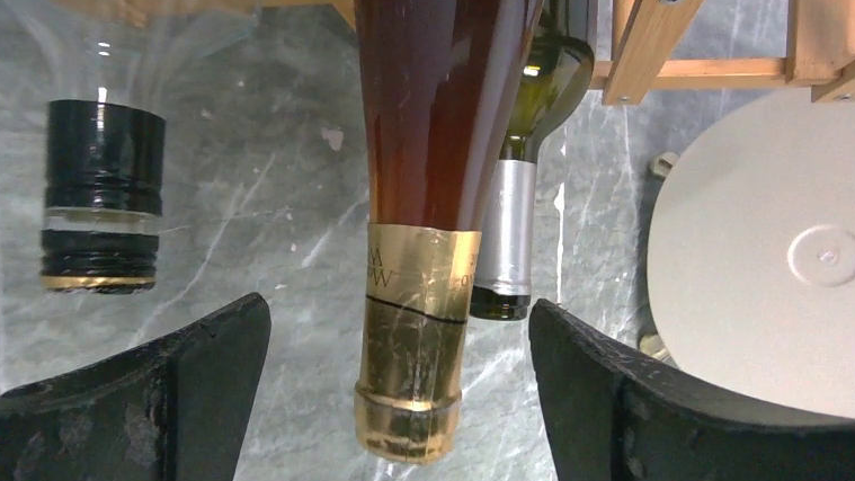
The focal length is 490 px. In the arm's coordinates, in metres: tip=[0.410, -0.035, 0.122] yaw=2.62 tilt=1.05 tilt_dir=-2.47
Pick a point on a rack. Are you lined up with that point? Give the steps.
Rack: pixel (825, 65)
Where the gripper would land, going straight down: (397, 305)
Offset right in the picture ≈ 0.203 m
Offset up in the picture ≈ 0.107 m
Picture right, in the arm's axes = (cos(yaw), sin(yaw)) = (cos(2.62), sin(2.62)) = (-0.867, 0.498)
Picture up, in the arm's axes = (-sin(yaw), cos(yaw)) = (-0.498, -0.867)
Move = offset right × picture right + offset up × picture up = 0.203 × (-0.867, 0.498) + 0.107 × (-0.498, -0.867) = (-0.229, 0.008) m
Target = tip + move = (0.410, -0.035) + (-0.229, 0.008) = (0.181, -0.027) m
Length of the move = √((-0.229)² + 0.008²) = 0.229 m
Lined up (within 0.02 m)? 0.229 ≥ 0.02, so no
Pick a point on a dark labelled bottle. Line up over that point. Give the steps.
Dark labelled bottle: pixel (557, 73)
Where the gripper would land, going straight down: (397, 305)
Offset right in the picture ≈ 0.082 m
Offset up in the picture ≈ 0.094 m
Picture right, in the arm's axes = (cos(yaw), sin(yaw)) = (cos(2.62), sin(2.62)) = (-0.867, 0.498)
Picture up, in the arm's axes = (-sin(yaw), cos(yaw)) = (-0.498, -0.867)
Move = offset right × picture right + offset up × picture up = 0.082 × (-0.867, 0.498) + 0.094 × (-0.498, -0.867) = (-0.118, -0.041) m
Target = tip + move = (0.410, -0.035) + (-0.118, -0.041) = (0.292, -0.076) m
Length of the move = √((-0.118)² + (-0.041)²) = 0.125 m
Lined up to begin with (within 0.02 m)? 0.125 ≥ 0.02, so no
